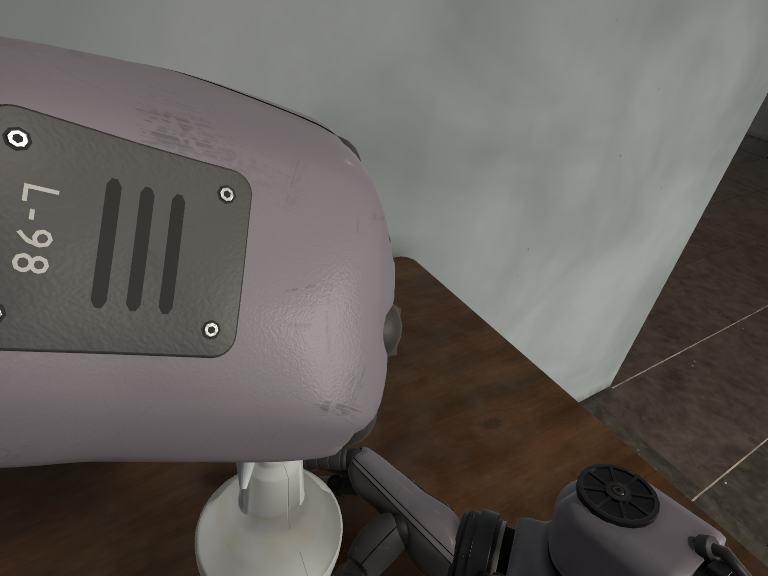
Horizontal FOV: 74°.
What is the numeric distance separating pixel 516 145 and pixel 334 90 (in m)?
0.361

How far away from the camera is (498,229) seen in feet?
3.093

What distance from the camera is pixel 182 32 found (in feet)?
1.616

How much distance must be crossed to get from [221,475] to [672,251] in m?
1.401

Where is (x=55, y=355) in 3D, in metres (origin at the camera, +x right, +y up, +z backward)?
(-0.048, -0.010, -0.075)

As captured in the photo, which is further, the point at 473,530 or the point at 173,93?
the point at 473,530

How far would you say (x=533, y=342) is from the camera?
1.280m

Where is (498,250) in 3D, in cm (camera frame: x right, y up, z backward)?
(21.9, 7.2, -97.9)

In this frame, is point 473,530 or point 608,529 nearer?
point 608,529

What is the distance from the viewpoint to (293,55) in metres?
0.563

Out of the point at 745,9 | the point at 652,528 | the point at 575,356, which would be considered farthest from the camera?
the point at 575,356

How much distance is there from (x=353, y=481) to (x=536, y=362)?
1.073 meters

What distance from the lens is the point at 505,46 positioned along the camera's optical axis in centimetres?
71.8

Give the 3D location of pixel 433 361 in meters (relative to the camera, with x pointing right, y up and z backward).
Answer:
(0.061, -0.090, -0.630)

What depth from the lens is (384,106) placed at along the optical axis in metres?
0.663

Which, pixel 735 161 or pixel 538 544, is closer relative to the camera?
pixel 538 544

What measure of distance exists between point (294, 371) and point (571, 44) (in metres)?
0.845

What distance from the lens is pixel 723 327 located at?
2.210 metres

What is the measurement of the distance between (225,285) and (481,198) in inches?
32.10

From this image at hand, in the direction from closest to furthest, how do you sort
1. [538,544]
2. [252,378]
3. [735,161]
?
[252,378] → [538,544] → [735,161]

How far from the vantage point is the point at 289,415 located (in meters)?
0.101

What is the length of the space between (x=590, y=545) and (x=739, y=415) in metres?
1.884

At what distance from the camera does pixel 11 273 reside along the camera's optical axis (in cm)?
7.0
